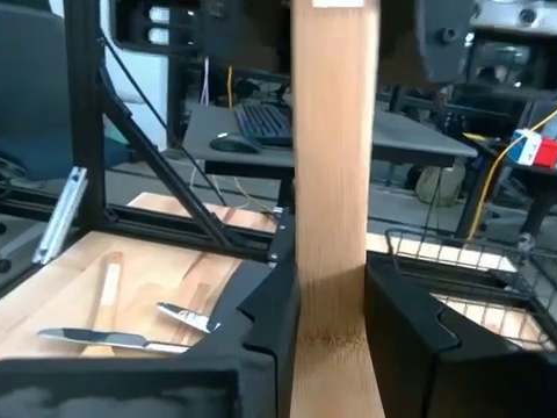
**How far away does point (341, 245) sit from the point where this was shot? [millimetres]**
94 mm

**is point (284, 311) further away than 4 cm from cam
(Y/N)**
Y

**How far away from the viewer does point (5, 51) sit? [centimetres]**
178.6 cm

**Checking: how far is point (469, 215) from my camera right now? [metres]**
2.334 m

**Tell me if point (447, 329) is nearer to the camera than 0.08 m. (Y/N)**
Y

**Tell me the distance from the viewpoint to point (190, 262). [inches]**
23.0 in

